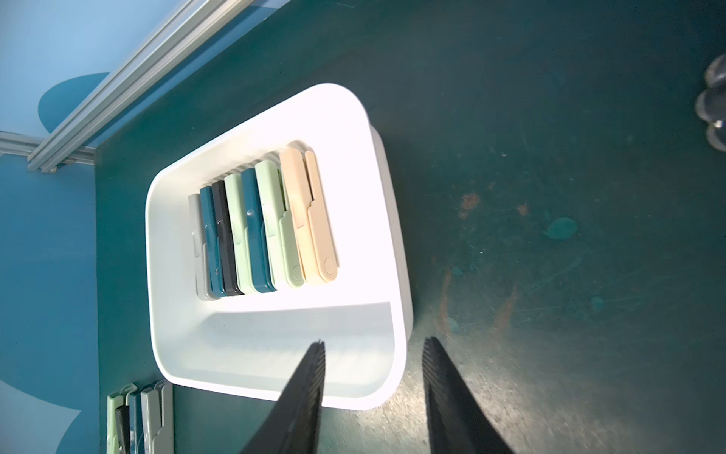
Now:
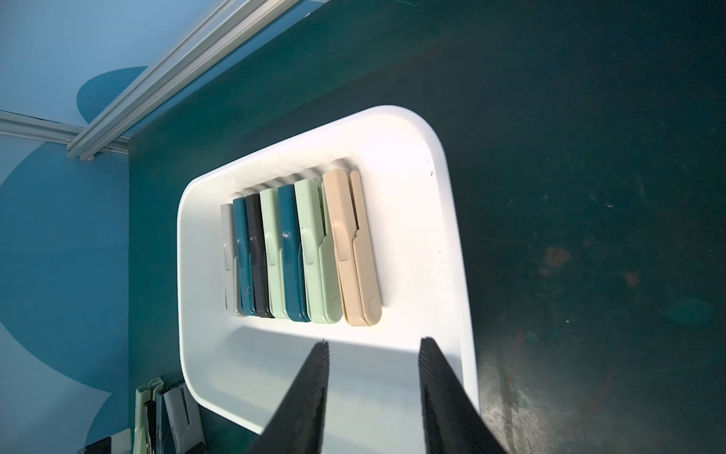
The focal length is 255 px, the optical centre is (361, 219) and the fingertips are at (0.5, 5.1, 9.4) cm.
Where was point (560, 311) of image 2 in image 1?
[475, 245]
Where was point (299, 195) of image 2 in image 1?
[259, 175]
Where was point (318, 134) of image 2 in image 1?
[270, 115]
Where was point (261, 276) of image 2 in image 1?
[229, 257]
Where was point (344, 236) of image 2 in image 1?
[300, 205]
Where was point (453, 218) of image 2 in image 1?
[388, 178]
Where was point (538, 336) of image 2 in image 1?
[461, 269]
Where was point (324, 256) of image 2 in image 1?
[285, 228]
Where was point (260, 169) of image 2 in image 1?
[223, 156]
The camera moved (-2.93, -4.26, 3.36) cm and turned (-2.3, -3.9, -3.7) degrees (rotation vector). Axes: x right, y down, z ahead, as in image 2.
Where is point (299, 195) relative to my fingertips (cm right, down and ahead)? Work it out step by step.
Same point in image 1: (259, 175)
Lens distortion: small
With the camera's turn undone = (259, 175) rotated by (2.3, 3.9, 3.7) degrees = (281, 160)
Parallax in y = 160 - 195 = -35 px
Pixels from centre = 160 - 219 = -59 px
Depth = (focal length · move down - pixels from centre · move ahead) / parallax = (255 · (-4.26) - (-59) · 3.36) / (-35) = (-1086.3 - (-198.24)) / (-35) = -888.06 / (-35) = 25.4 cm
Right of the camera = (x - centre x) · depth / focal length = (299 - 361) · 25.4 / 255 = -6.2 cm
Down from the camera = (y - centre y) · depth / focal length = (195 - 219) · 25.4 / 255 = -2.4 cm
Offset = (right, down, depth) - fingertips = (-6.2, -2.4, 25.4) - (0.5, 5.1, 9.4) = (-6.7, -7.5, 16.0) cm
Between the fingers? no
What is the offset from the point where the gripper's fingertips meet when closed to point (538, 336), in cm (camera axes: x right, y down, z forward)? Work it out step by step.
Same point in image 1: (461, 269)
Lens distortion: small
With the camera's turn undone = (461, 269) rotated by (2.3, 3.9, 3.7) degrees = (478, 267)
Parallax in y = 267 - 336 = -69 px
Pixels from centre = 267 - 219 = 48 px
Depth = (focal length · move down - pixels from centre · move ahead) / parallax = (255 · (-4.26) - 48 · 3.36) / (-69) = (-1086.3 - 161.28) / (-69) = -1247.58 / (-69) = 18.1 cm
Right of the camera ≈ 12.6 cm
Down from the camera ≈ 7.8 cm
Offset = (right, down, depth) - fingertips = (12.6, 7.8, 18.1) - (0.5, 5.1, 9.4) = (12.1, 2.7, 8.7) cm
Between the fingers? no
